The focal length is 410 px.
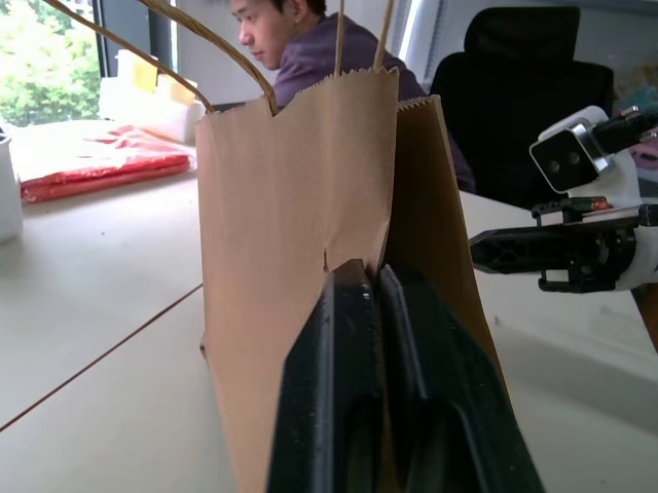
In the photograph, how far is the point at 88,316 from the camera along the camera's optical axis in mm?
292

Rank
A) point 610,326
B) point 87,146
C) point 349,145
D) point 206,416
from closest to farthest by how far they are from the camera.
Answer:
point 349,145
point 206,416
point 610,326
point 87,146

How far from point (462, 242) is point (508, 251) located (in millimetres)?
198

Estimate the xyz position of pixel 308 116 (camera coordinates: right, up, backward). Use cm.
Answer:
(-0.6, 3.5, -10.9)

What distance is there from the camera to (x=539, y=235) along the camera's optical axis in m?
0.27

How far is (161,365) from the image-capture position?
0.872 ft

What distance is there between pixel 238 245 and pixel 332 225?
8.6 cm

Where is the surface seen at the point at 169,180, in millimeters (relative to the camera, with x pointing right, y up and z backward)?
(-214, 88, -539)

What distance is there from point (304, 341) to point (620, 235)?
268 millimetres

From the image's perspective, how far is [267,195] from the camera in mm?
141

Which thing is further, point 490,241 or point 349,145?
point 490,241

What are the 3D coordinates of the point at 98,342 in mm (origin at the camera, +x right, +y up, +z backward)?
(-157, -65, -272)

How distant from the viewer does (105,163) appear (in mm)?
484

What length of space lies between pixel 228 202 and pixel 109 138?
476 millimetres

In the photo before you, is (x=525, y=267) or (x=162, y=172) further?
(x=162, y=172)

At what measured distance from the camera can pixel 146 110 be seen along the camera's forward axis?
25.27 inches

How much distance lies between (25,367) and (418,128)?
27.7 cm

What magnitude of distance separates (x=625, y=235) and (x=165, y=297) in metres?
0.33

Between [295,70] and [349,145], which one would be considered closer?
[349,145]

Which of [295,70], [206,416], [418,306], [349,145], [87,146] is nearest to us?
[418,306]

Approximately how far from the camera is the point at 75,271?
0.34m

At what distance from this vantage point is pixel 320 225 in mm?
110

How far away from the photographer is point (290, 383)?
6.3 cm
